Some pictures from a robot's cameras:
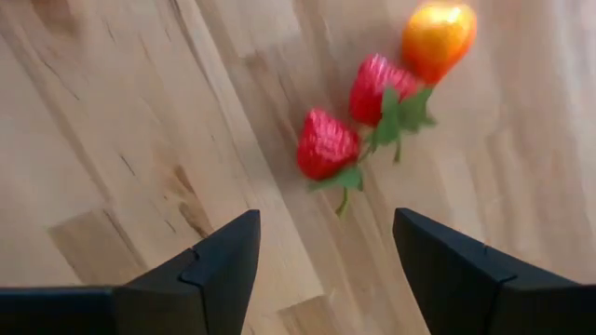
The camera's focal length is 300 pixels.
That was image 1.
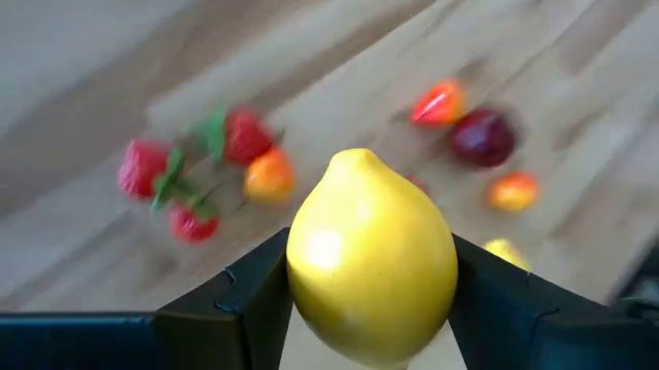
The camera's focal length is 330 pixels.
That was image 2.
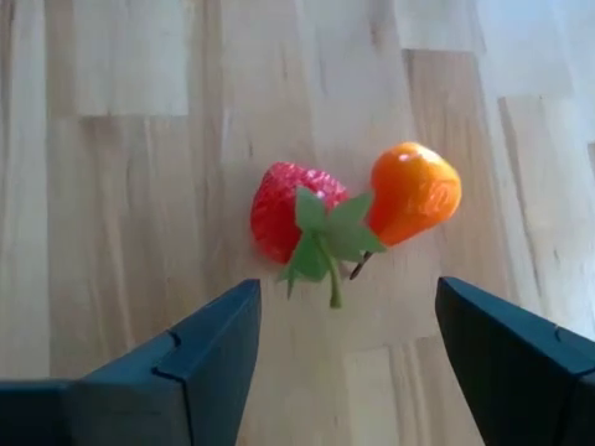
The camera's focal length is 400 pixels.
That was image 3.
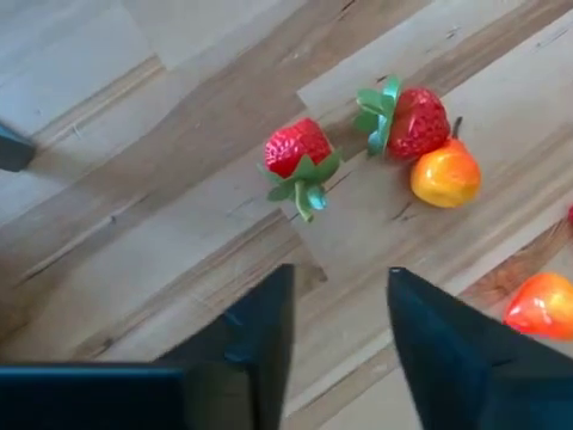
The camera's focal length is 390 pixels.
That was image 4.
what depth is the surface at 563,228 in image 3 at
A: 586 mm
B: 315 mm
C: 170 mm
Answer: C
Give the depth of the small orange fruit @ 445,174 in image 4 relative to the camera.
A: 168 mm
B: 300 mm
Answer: A
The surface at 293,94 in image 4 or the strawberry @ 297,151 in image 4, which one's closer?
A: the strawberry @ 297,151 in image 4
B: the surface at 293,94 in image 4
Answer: A
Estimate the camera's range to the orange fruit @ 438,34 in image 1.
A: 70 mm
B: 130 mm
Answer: B
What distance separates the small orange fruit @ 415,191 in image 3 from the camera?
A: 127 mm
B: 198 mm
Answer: A
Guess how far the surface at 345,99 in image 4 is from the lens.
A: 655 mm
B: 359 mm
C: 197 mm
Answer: C
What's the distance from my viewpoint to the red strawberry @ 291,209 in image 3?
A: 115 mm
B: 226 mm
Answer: A
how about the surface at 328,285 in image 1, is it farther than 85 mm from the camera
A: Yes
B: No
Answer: A
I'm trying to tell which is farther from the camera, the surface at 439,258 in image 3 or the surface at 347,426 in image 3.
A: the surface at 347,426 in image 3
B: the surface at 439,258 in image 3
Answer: B
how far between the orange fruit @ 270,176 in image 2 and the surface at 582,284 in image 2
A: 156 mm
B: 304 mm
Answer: B
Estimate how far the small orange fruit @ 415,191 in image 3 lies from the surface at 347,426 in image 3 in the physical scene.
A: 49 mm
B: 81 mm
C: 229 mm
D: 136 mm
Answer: B
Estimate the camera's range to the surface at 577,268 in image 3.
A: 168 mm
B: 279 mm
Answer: A
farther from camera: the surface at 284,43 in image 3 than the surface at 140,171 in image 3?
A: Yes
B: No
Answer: A
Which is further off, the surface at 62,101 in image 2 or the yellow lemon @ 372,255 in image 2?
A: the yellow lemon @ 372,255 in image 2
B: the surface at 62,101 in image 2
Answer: B
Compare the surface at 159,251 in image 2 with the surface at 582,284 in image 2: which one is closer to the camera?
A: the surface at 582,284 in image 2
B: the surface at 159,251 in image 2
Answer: B
